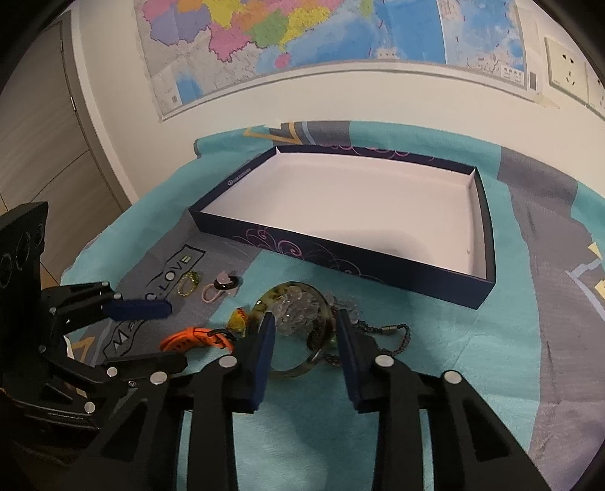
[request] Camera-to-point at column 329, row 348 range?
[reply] 0.134 m or so.
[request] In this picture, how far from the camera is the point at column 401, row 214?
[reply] 0.213 m or so.
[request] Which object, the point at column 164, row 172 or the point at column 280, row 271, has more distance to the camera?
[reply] That would be the point at column 164, row 172.
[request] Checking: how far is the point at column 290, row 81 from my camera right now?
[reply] 0.332 m from the camera.
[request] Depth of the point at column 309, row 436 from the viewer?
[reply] Looks like 0.102 m.
